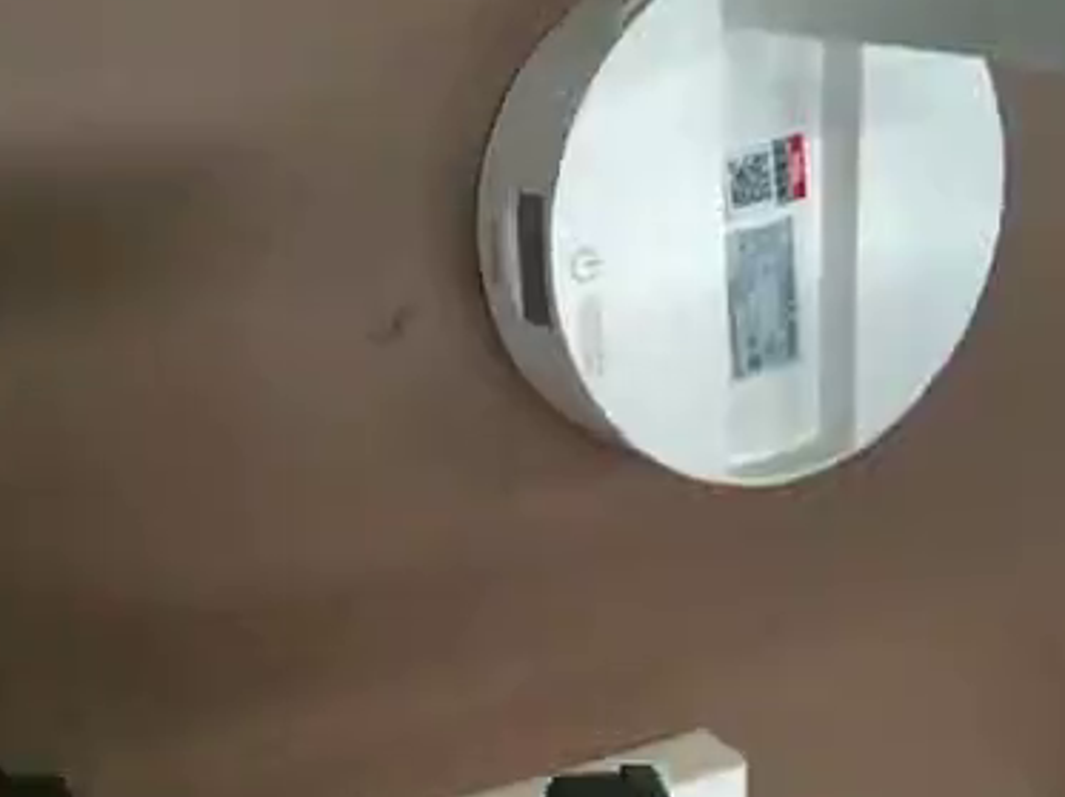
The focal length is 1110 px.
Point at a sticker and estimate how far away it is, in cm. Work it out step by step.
Location: (760, 255)
Endpoints: (760, 227), (765, 370)
Size in the image = sqrt((765 - 760)**2 + (370 - 227)**2) = 143 px
Real size ~ 3.2 cm
Distance from the camera = focal length * real size / size in the image = 1110 * 3.2 / 143 = 24.8 cm
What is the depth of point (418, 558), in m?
0.268
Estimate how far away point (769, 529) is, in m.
0.301
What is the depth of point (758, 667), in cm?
31.3
